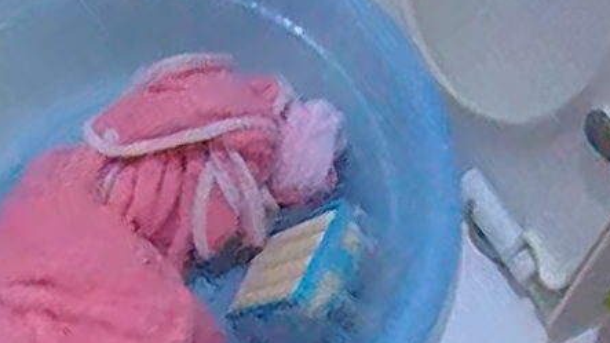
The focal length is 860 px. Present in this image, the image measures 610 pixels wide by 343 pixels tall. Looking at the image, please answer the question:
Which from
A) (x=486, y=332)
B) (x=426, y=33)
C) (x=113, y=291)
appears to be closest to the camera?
(x=113, y=291)

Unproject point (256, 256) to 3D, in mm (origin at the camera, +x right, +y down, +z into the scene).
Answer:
(-33, 58, 589)

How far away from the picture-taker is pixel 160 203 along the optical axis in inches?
21.74

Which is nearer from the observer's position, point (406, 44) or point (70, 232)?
point (70, 232)

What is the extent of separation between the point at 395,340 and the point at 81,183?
21.5 centimetres

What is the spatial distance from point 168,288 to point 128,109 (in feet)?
0.404

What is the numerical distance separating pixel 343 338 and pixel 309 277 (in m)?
0.042

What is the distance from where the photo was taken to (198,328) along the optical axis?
1.663 ft

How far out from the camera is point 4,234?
526 millimetres

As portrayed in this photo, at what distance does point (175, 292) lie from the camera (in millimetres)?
498

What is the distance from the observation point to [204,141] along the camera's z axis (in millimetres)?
544

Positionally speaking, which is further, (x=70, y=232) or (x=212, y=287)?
(x=212, y=287)

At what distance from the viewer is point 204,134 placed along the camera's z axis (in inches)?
21.34

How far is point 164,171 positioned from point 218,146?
37 mm

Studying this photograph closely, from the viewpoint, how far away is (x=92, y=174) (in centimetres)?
54.5

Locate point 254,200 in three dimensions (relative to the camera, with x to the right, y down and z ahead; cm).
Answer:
(-3.3, 1.9, 56.6)

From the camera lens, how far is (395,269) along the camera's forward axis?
518 mm

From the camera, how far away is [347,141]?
590 mm

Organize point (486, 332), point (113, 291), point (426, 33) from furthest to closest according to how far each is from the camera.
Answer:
point (426, 33) → point (486, 332) → point (113, 291)

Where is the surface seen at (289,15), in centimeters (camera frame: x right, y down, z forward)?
(-1.0, -10.7, 61.0)

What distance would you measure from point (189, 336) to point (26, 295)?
0.292ft

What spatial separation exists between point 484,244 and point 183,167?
0.643 feet
